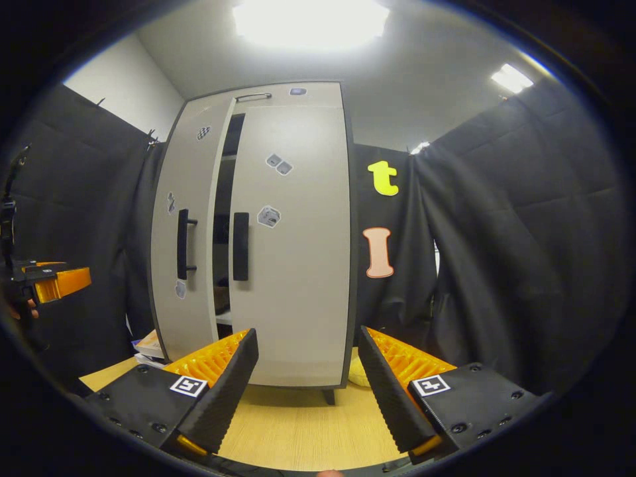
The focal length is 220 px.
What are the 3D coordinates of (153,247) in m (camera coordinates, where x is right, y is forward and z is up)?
(-0.428, 0.428, -0.023)

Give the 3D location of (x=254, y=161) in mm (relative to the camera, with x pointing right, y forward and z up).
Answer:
(-144, 443, 203)

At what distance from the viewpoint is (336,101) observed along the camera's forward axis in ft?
1.582

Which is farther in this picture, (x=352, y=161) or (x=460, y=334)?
(x=460, y=334)

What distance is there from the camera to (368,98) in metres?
1.302

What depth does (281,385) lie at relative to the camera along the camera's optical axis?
403 millimetres

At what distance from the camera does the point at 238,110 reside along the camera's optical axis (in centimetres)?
49.1

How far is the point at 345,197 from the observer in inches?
17.78

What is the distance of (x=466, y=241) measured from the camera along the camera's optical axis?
34.86 inches

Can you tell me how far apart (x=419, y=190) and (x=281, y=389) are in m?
1.457

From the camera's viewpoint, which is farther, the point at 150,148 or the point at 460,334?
the point at 150,148

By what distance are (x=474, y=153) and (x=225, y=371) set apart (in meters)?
1.276

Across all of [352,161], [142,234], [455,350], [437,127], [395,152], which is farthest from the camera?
[395,152]

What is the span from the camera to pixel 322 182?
1.478 ft

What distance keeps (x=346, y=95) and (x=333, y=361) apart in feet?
2.671

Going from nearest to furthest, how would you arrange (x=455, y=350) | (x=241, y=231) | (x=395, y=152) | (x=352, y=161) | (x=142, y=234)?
(x=241, y=231), (x=352, y=161), (x=455, y=350), (x=142, y=234), (x=395, y=152)

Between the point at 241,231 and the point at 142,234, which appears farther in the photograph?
the point at 142,234

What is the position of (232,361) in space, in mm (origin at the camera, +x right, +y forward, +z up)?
(-48, 93, -79)

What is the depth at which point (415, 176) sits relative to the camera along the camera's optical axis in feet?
4.359

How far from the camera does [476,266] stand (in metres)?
0.791

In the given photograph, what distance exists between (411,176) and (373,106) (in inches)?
28.06

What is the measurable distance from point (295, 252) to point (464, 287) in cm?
90.6

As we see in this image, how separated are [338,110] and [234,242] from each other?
465 mm
